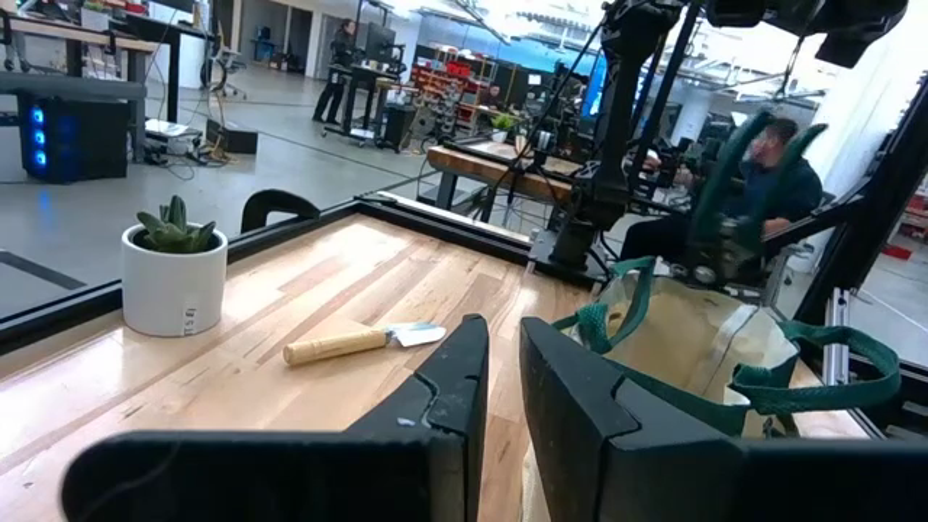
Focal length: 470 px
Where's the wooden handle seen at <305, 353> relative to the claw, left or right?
left

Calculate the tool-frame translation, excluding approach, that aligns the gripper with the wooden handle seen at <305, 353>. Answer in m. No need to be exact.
left 0.15 m, then down 0.15 m

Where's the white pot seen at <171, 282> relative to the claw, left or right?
left

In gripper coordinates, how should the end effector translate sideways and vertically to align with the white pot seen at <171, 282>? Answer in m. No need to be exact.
left 0.25 m, then down 0.09 m

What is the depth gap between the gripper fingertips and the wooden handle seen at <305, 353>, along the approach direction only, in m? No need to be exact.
0.25 m

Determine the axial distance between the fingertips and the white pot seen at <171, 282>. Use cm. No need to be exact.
25 cm

